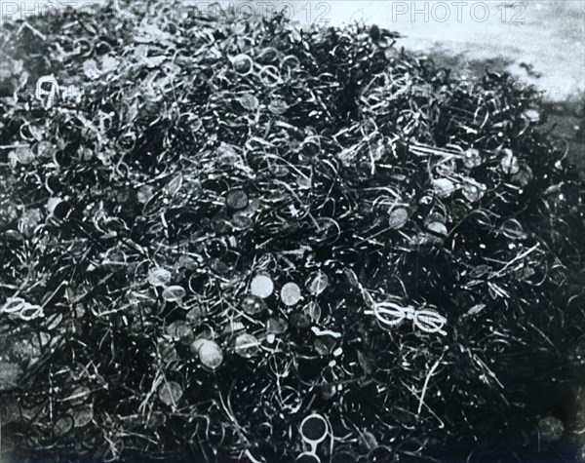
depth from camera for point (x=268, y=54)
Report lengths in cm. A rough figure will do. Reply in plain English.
About 150 cm.

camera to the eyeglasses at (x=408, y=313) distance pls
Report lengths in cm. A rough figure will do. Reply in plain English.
Roughly 145 cm.

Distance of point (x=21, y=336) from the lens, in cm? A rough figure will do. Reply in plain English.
147 cm, roughly.

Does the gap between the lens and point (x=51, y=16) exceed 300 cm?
No.

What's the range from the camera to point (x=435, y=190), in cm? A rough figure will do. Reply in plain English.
It's roughly 148 cm from the lens.

